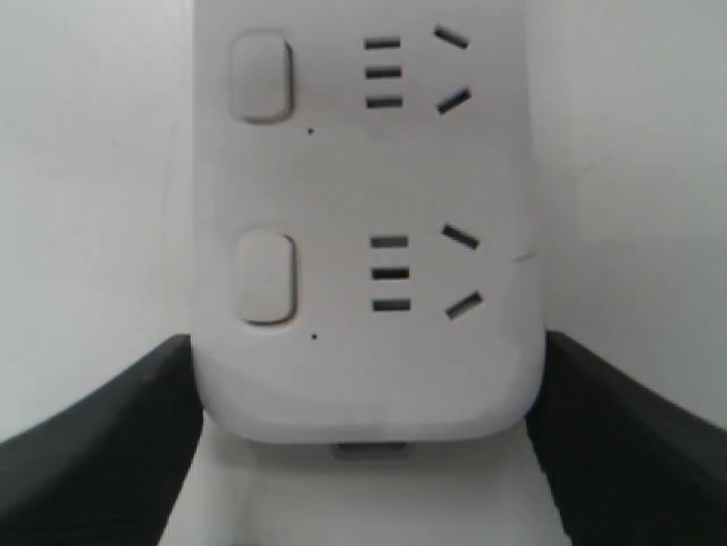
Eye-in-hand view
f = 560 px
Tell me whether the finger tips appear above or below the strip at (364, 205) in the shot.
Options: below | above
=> below
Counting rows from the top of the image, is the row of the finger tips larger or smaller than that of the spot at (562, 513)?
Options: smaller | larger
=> smaller
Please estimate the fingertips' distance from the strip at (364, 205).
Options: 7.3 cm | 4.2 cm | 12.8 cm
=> 4.2 cm
